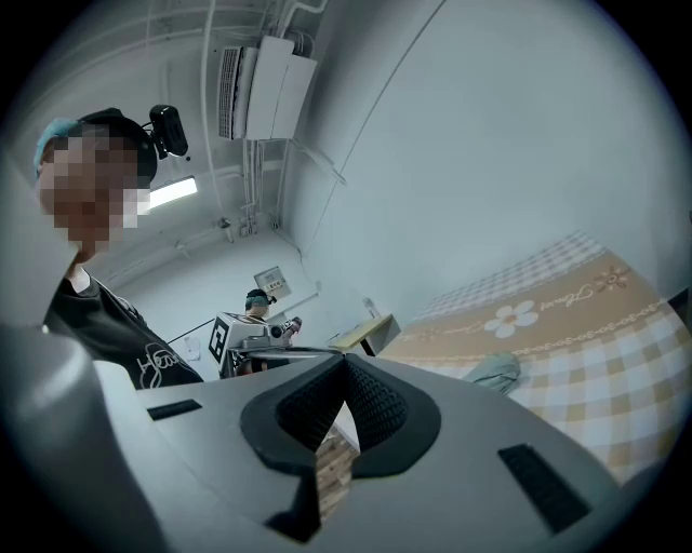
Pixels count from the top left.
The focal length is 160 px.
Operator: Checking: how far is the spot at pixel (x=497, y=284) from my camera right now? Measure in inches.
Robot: about 23.9 in
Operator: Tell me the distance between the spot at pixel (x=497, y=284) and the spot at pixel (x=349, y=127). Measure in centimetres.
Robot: about 156.9 cm
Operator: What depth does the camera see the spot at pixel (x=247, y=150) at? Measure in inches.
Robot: about 59.2 in
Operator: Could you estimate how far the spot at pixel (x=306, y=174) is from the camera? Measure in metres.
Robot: about 1.854 m
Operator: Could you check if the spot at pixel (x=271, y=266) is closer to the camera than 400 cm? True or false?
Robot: true
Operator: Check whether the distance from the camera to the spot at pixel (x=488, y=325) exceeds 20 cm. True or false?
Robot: true
